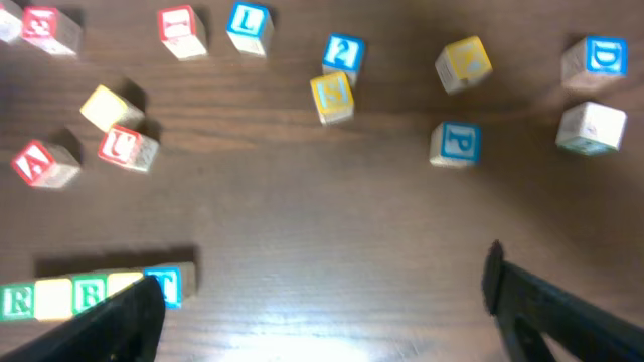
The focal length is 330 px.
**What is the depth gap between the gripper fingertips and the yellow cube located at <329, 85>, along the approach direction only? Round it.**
8 in.

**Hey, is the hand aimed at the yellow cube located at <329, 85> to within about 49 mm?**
Yes.

